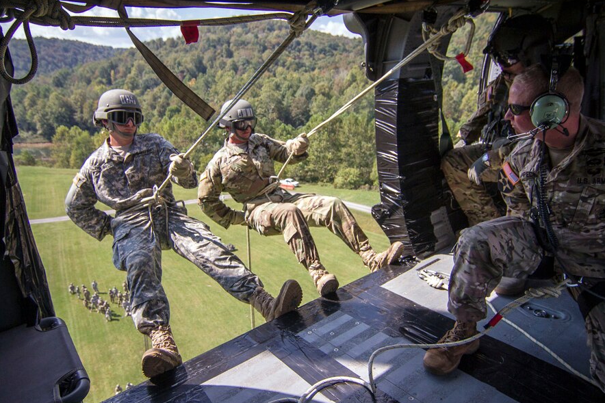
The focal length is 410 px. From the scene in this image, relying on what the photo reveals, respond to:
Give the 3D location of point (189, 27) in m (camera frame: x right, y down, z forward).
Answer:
(-0.62, -0.97, 2.27)

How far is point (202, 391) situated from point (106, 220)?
5.68ft

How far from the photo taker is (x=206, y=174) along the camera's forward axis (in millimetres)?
3690

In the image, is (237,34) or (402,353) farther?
(237,34)

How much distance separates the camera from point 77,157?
33860 mm

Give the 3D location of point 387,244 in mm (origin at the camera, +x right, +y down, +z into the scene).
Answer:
(4115, 2076, 20160)

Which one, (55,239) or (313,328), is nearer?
(313,328)

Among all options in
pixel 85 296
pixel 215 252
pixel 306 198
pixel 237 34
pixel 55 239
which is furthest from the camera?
pixel 237 34

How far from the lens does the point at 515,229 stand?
210 cm

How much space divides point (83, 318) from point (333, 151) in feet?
68.2

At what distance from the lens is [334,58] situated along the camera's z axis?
52001 millimetres

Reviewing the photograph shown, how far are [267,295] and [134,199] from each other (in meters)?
1.23

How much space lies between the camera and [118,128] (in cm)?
313

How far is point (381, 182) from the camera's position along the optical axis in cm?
366

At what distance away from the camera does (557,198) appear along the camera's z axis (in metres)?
1.98

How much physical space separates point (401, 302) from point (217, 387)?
50.8 inches

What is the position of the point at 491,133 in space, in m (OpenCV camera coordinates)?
(1.57, -0.57, 3.47)

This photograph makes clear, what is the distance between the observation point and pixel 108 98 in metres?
3.08

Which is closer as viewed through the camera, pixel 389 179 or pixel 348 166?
pixel 389 179

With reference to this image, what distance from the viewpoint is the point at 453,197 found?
3.81 meters

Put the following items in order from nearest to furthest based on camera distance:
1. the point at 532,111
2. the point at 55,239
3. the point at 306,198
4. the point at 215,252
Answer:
the point at 532,111, the point at 215,252, the point at 306,198, the point at 55,239

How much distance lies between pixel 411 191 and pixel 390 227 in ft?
1.26

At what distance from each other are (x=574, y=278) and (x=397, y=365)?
3.06 feet
